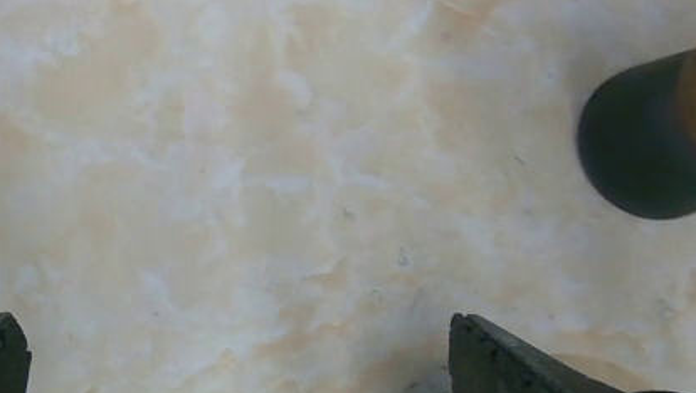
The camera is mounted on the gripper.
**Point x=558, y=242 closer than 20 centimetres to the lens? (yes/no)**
no

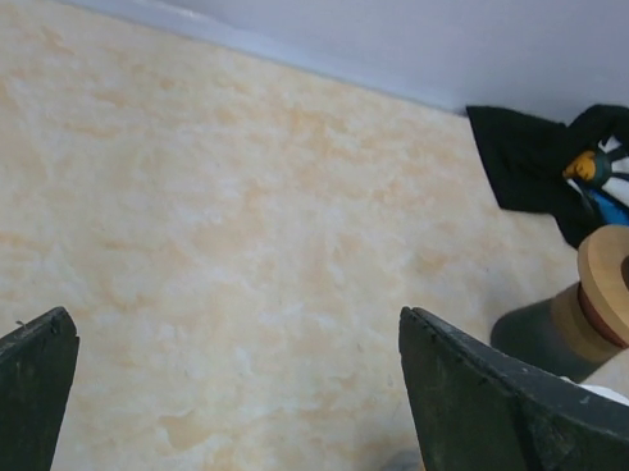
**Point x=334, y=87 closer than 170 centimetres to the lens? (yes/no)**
yes

